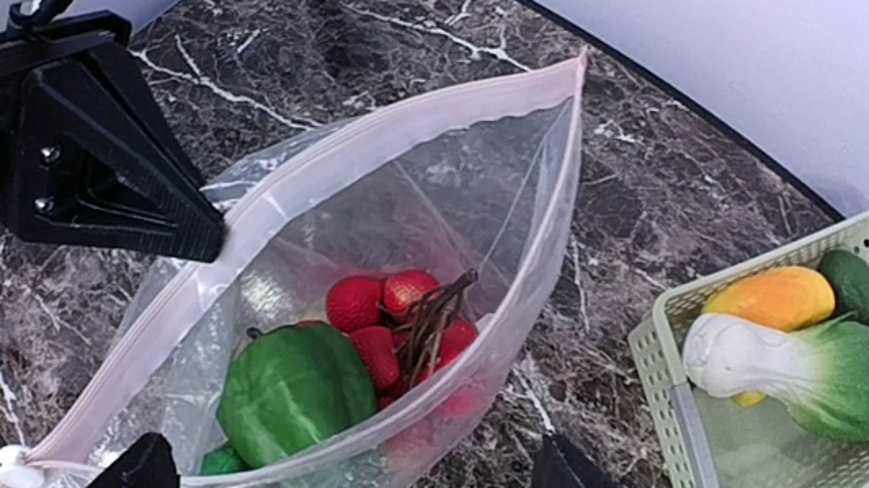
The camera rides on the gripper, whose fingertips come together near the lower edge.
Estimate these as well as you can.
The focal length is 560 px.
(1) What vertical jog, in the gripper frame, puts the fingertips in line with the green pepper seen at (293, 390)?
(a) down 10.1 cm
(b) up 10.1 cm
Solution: a
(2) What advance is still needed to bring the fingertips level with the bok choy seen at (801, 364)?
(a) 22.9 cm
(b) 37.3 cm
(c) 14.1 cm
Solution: c
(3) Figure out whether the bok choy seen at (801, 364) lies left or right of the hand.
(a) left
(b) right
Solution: b
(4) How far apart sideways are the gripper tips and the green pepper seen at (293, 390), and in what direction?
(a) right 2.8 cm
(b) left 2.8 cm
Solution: b
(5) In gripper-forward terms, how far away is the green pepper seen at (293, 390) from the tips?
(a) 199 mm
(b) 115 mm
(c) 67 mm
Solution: b
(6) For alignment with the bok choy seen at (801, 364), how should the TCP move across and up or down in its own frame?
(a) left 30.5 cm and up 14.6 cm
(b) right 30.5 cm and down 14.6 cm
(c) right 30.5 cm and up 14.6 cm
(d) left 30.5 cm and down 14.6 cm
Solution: b
